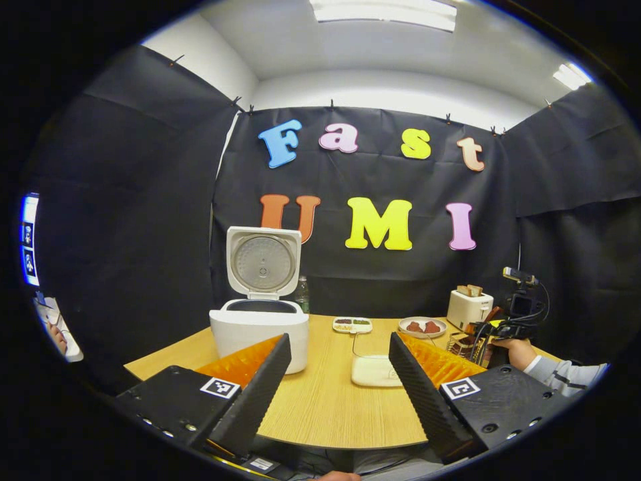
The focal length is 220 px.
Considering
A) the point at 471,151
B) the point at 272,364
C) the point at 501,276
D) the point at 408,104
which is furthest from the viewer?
the point at 408,104

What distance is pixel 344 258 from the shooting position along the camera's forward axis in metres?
1.030

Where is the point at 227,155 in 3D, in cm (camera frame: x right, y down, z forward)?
(-57.8, -57.0, 111.1)

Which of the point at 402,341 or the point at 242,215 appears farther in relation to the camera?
the point at 242,215

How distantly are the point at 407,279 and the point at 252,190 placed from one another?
0.968 m

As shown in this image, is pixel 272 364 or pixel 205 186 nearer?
pixel 272 364

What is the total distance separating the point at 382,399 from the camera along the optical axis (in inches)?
12.41

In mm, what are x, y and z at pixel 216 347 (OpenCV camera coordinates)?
(-331, 362, 516)

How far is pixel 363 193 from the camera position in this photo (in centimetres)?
105.3

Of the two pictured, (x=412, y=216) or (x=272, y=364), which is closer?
(x=272, y=364)

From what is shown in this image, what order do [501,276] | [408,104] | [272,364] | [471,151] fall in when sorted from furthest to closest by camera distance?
[408,104]
[471,151]
[501,276]
[272,364]

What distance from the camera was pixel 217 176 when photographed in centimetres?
109.0

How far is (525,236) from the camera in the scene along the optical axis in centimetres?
72.0

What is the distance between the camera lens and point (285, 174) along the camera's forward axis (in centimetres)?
111.0

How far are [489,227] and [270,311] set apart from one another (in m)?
1.110

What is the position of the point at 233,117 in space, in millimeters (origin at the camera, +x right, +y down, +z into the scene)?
(-591, -882, 1068)

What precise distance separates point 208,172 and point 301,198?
55.7 cm

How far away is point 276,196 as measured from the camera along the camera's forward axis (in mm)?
1102

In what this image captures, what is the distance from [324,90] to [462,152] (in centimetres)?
108.9

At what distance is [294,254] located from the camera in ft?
2.174

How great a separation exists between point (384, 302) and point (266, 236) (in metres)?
0.689

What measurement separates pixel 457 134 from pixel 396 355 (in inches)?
55.33

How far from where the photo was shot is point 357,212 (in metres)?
1.046
